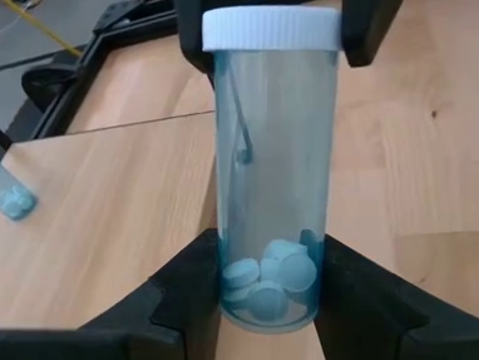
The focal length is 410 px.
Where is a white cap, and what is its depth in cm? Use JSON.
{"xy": [251, 28], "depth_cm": 6.6}
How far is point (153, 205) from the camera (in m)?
0.240
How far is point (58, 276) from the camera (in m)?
0.230
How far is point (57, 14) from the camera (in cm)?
316.4
